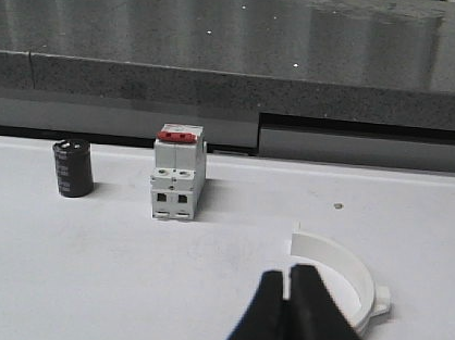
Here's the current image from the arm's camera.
Based on the photo, the length of the breaker seen at (179, 146) is estimated at 82 millimeters.
At full length, the black cylinder seen at (72, 153) measures close to 54 millimeters.
Along the camera's viewing axis, the breaker seen at (179, 146) is 453 millimeters out.
